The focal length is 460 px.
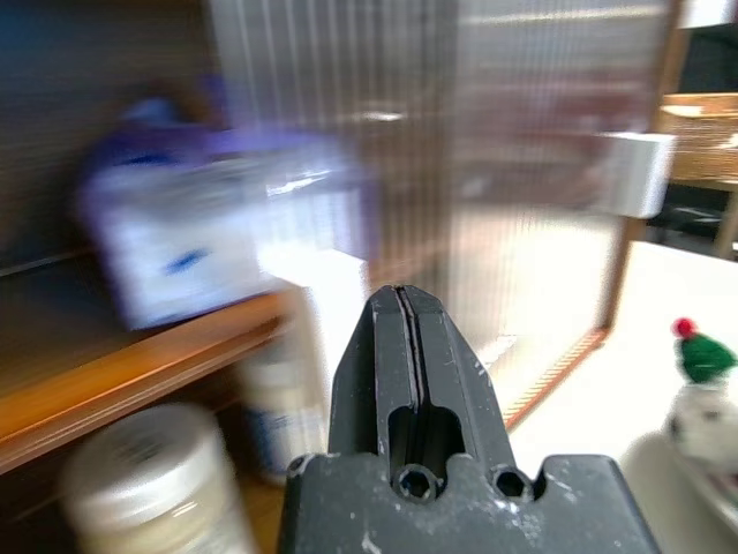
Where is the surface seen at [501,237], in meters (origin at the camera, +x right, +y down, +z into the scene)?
(0.079, -0.024, 0.267)

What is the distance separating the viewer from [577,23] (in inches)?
10.18

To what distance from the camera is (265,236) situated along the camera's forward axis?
17.2 cm

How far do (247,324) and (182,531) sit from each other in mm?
88

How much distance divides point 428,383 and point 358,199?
0.131 m

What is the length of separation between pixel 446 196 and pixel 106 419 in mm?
172

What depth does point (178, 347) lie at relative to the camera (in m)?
0.165

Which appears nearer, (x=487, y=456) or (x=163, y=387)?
(x=487, y=456)

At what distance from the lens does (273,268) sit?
0.582 feet

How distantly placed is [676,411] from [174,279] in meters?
0.273

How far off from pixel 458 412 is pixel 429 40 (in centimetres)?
17.7

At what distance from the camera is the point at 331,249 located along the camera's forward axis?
190 millimetres

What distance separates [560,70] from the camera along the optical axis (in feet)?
0.865

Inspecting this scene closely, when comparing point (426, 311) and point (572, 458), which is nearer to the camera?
point (572, 458)

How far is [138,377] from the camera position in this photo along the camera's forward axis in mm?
153

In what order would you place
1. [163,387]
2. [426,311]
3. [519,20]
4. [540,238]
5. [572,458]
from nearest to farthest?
[572,458] < [426,311] < [163,387] < [519,20] < [540,238]

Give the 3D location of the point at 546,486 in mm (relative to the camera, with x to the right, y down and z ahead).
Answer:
(23, 27, 58)

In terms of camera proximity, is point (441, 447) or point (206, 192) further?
point (206, 192)

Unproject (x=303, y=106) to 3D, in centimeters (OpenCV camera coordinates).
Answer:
(-2.4, -6.3, 16.6)

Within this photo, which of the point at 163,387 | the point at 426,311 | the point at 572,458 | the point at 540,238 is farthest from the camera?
the point at 540,238

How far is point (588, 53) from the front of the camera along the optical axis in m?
0.277

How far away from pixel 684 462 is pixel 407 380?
0.258m

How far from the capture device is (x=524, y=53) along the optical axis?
0.781ft
